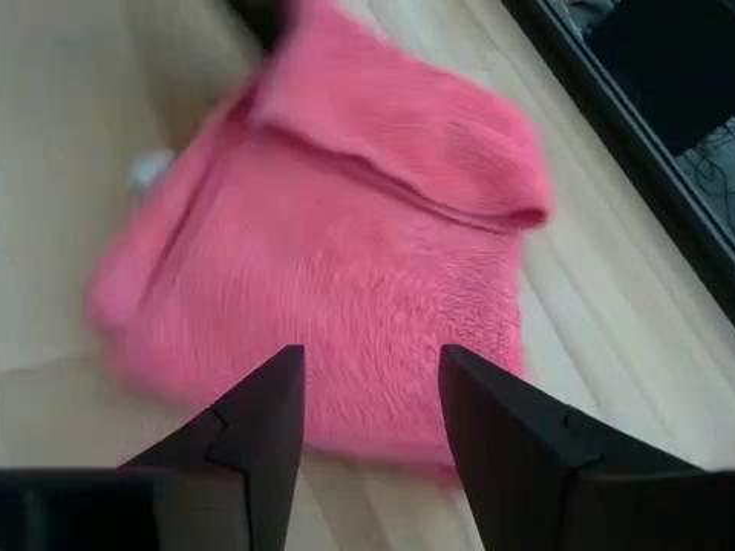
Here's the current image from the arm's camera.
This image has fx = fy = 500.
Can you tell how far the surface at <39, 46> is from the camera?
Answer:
18 cm
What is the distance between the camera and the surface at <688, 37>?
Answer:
177 cm
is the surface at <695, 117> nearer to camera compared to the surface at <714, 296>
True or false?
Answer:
False
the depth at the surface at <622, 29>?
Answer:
188 cm
